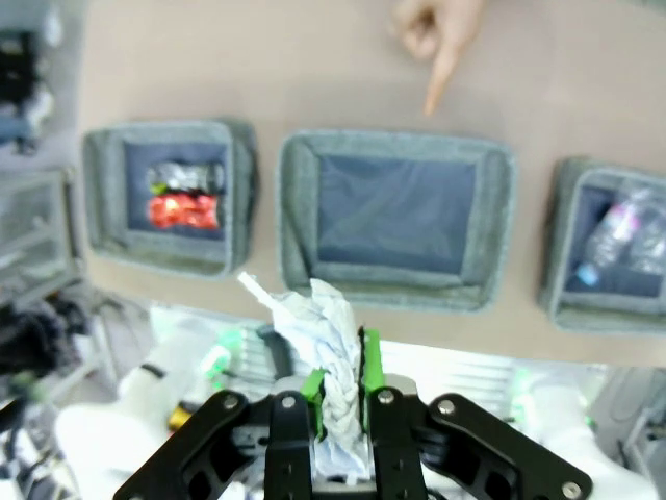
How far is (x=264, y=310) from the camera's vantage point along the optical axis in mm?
619

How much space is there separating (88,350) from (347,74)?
7.590 ft

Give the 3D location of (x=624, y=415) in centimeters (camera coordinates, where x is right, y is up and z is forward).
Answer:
(151.5, -80.5, 143.5)

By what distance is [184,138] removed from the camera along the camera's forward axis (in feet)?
1.781

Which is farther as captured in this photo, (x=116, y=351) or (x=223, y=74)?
(x=116, y=351)

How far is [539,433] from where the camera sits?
602 mm

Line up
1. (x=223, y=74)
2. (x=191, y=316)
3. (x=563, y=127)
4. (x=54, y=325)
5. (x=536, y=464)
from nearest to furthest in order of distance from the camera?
(x=536, y=464), (x=563, y=127), (x=223, y=74), (x=191, y=316), (x=54, y=325)

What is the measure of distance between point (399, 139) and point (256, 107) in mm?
210

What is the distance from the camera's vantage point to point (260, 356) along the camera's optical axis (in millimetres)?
802

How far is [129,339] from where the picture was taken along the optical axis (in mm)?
1916

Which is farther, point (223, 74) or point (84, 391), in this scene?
point (84, 391)

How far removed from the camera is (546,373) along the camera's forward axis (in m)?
0.694

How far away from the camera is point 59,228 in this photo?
5.409ft

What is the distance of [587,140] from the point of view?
431 millimetres

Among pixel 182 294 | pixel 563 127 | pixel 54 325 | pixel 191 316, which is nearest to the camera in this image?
pixel 563 127

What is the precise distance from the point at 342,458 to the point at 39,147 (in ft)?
7.898

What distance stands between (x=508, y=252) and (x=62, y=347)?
2652 millimetres

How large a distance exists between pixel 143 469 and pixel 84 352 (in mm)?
2518

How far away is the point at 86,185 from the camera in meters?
0.539

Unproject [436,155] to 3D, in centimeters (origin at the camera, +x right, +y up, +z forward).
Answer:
(13.8, 13.6, 48.0)

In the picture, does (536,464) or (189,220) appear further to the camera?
(189,220)

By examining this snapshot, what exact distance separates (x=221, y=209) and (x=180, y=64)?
25.1cm

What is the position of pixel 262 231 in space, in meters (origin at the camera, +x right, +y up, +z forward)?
(-0.105, 0.042, 0.575)
